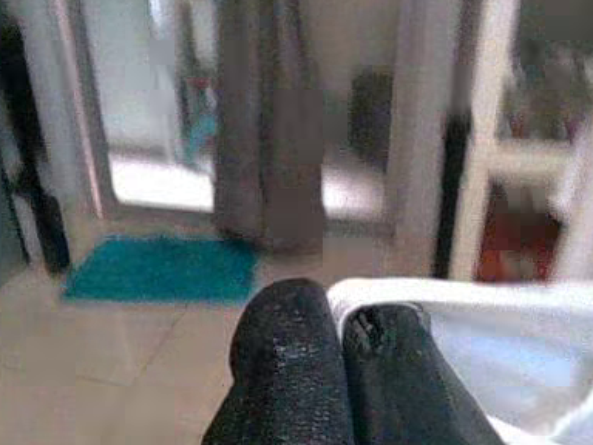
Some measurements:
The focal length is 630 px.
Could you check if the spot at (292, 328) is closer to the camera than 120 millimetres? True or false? True.
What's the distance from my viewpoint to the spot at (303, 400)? 64 millimetres.
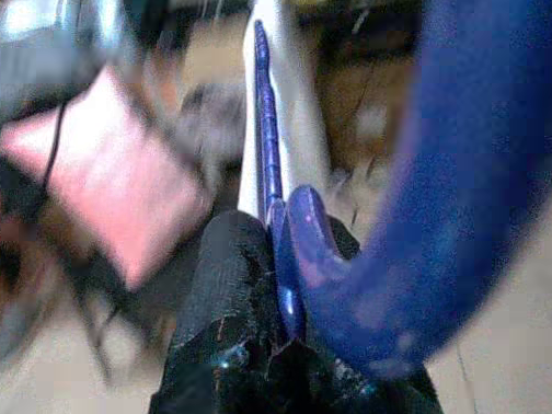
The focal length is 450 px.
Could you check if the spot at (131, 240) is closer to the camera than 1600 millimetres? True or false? True.
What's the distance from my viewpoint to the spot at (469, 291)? 62 millimetres.
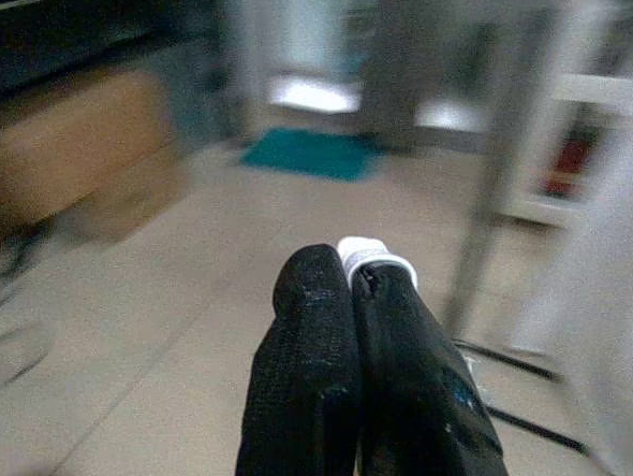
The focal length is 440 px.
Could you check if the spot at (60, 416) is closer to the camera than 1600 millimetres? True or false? True.
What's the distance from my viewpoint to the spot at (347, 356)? 64 millimetres.
